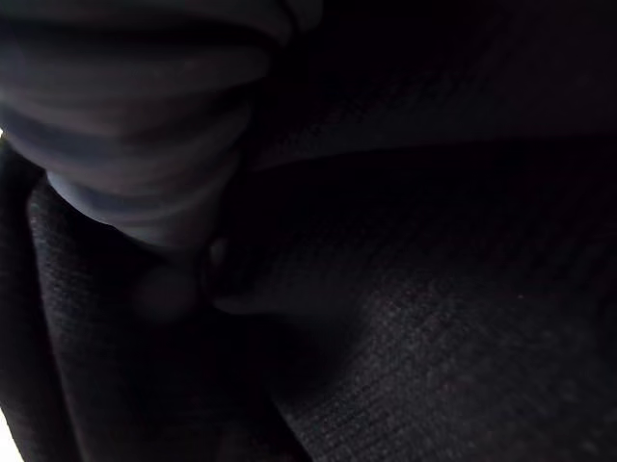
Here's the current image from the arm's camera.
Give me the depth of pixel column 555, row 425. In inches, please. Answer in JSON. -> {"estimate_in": 2.4}
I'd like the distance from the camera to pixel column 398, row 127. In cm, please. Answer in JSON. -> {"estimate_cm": 6.1}
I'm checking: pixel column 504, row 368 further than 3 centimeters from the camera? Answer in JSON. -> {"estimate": true}
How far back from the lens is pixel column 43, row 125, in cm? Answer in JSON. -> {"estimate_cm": 5.1}
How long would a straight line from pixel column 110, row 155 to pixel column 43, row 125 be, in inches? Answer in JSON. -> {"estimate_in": 0.4}
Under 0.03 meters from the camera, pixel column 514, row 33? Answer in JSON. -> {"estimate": false}
